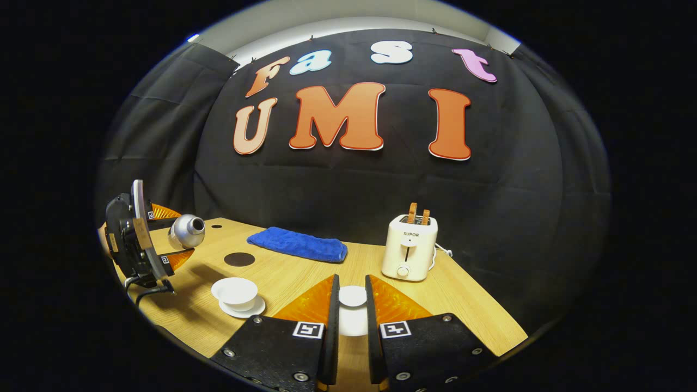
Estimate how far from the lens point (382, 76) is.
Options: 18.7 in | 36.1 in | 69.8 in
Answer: 18.7 in
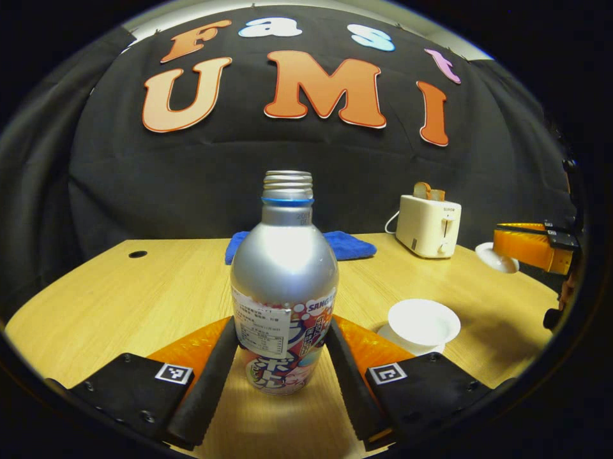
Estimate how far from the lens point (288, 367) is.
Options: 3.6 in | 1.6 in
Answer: 3.6 in
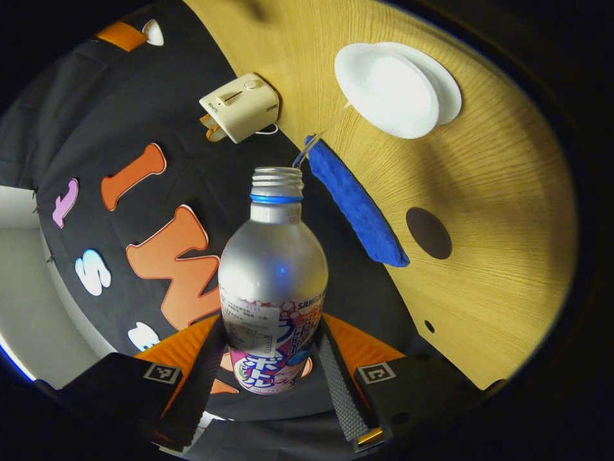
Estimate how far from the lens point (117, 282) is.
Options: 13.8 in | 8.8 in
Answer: 13.8 in
